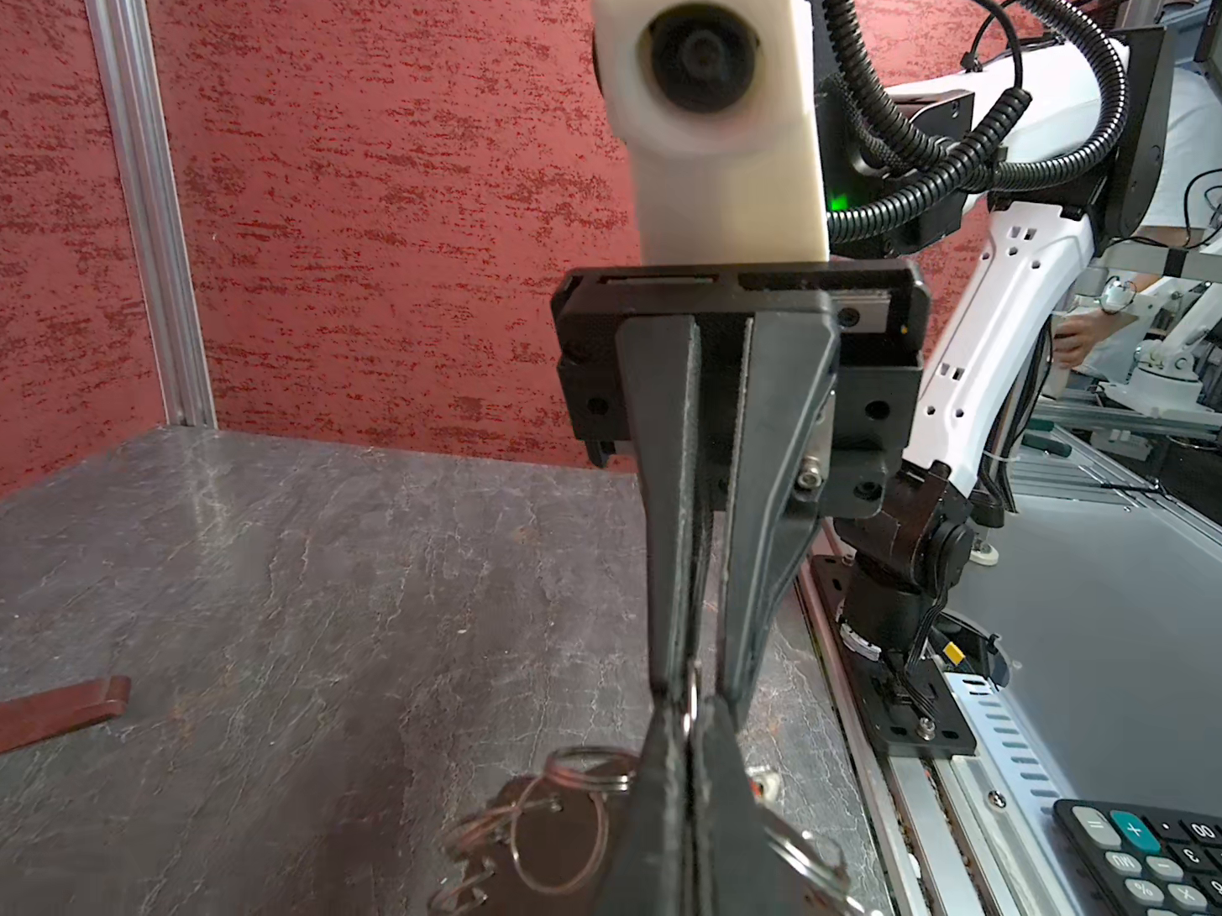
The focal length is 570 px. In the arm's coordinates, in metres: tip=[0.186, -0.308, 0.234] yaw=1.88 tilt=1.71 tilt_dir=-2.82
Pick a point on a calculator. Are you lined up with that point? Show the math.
Calculator: pixel (1166, 861)
Going straight down, the gripper lands: below the image
Gap right in the image ≈ 0.276 m
Gap up in the image ≈ 0.139 m
Image right, in the arm's axes = (cos(yaw), sin(yaw)) = (cos(1.88), sin(1.88)) = (-0.304, 0.953)
Image up, in the arm's axes = (-sin(yaw), cos(yaw)) = (-0.953, -0.304)
Move = gap right × image right + gap up × image up = 0.276 × (-0.304, 0.953) + 0.139 × (-0.953, -0.304) = (-0.216, 0.221) m
New position = tip + move = (0.186, -0.308) + (-0.216, 0.221) = (-0.030, -0.087) m
Distance to move = √((-0.216)² + 0.221²) = 0.309 m
Lined up (within 0.02 m)? 0.309 ≥ 0.02, so no
